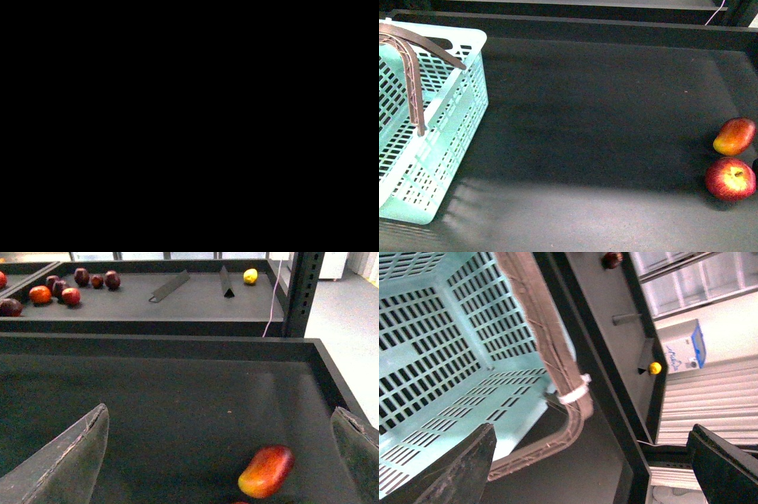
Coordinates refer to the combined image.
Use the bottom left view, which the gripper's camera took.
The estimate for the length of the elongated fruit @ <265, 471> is 11.0 cm.
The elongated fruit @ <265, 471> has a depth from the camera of 45.7 cm.
